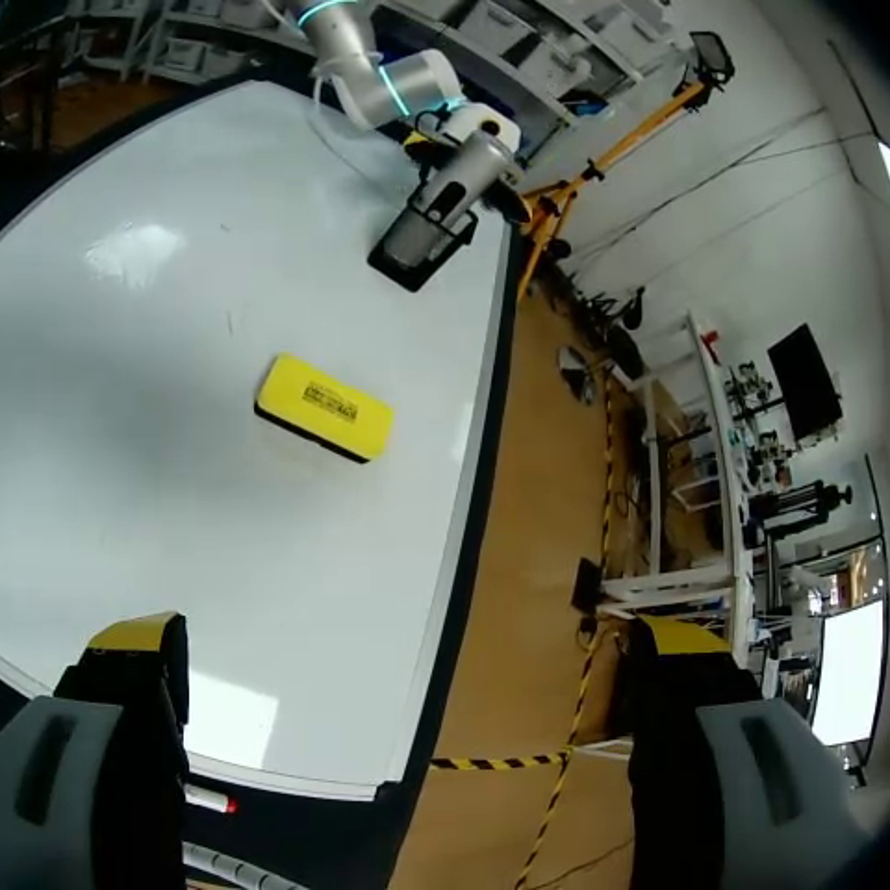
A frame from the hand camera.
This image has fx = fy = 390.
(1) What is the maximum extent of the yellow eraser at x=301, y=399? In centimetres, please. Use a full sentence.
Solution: The actual length of the yellow eraser at x=301, y=399 is close to 10.9 cm.
